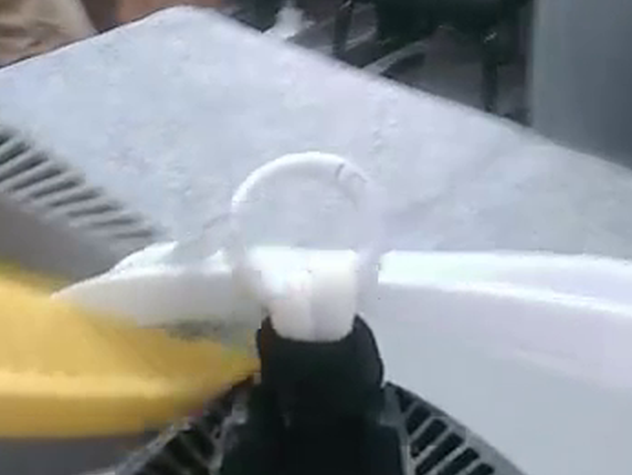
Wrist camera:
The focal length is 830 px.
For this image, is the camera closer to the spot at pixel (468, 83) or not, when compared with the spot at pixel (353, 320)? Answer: nope
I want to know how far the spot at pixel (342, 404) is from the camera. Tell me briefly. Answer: I'd estimate 0.122 metres.
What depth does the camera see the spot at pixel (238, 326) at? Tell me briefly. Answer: Somewhere near 0.144 metres.
